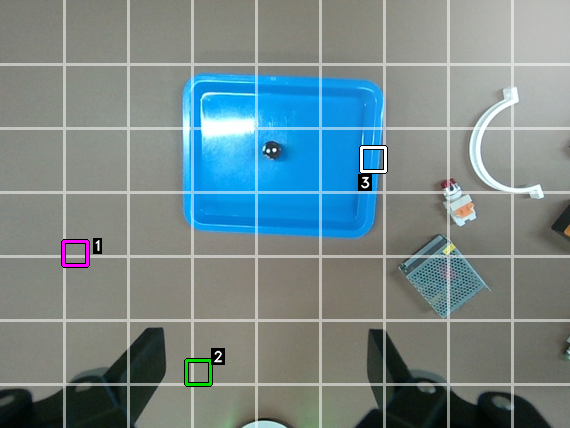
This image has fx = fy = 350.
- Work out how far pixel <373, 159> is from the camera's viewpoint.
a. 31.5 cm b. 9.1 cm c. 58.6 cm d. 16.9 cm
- c. 58.6 cm
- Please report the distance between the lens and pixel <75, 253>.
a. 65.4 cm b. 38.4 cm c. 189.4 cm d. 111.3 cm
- a. 65.4 cm
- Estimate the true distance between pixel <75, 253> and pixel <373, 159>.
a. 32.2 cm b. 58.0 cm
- b. 58.0 cm
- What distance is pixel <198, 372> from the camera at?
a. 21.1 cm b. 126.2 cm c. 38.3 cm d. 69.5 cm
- d. 69.5 cm
